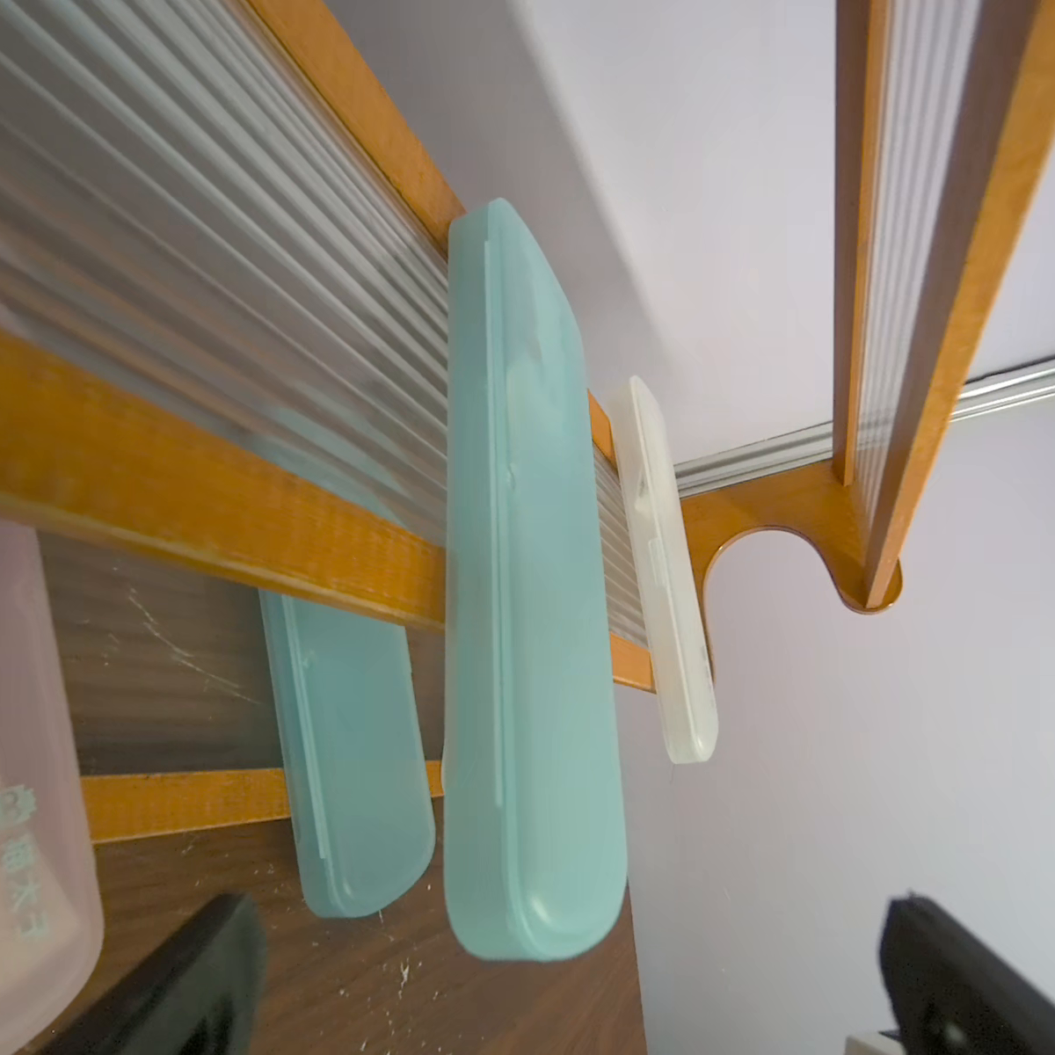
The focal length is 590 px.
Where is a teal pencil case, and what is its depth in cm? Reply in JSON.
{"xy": [534, 807], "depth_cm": 13.5}
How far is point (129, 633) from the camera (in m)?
0.23
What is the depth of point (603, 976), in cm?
57.3
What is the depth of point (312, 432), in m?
0.12
